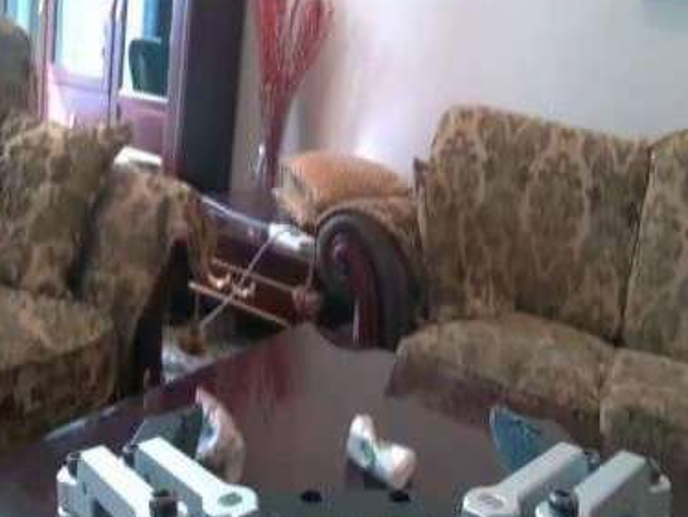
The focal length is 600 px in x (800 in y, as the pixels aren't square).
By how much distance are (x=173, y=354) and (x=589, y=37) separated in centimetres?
176.4

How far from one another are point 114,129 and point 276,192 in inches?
41.90

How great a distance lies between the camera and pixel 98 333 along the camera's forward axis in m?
1.315

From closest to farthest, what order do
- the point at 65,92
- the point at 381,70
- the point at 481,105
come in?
the point at 481,105 < the point at 381,70 < the point at 65,92

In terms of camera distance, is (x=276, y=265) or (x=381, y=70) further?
(x=381, y=70)

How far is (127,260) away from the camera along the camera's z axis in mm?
1445

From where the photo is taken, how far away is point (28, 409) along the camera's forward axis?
116.2 cm

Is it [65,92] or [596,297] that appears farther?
[65,92]

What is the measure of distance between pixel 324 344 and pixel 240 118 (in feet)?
6.455

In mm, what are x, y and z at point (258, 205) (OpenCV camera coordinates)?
(-371, -173, 2546)

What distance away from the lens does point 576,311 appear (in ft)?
6.705

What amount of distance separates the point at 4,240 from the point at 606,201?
182.5 centimetres

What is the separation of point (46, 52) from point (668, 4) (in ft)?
9.506

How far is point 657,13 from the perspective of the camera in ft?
7.266

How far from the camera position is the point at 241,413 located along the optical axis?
3.061 ft

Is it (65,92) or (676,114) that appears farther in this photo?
(65,92)

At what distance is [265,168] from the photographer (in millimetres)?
2754

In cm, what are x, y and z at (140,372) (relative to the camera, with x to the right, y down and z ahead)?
(-51.7, 21.6, 149.6)

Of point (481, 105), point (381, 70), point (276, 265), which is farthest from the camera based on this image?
point (381, 70)

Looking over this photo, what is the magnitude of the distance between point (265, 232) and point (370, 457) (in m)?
1.364

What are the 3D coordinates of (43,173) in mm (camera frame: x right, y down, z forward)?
(-760, -160, 1460)

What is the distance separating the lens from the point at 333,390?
108.2cm

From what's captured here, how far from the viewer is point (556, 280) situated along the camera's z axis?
6.810ft
